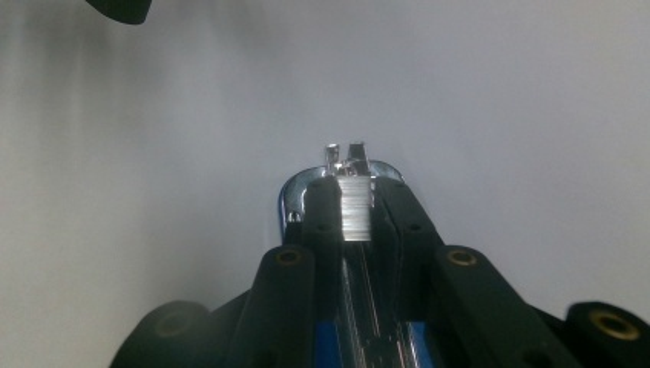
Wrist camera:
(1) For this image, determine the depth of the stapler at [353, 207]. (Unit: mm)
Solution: 93
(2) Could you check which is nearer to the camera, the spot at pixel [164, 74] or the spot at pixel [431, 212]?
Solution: spot at pixel [431, 212]
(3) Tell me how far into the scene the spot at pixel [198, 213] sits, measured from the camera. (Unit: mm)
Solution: 153
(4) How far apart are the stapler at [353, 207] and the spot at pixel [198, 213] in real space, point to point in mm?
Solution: 89
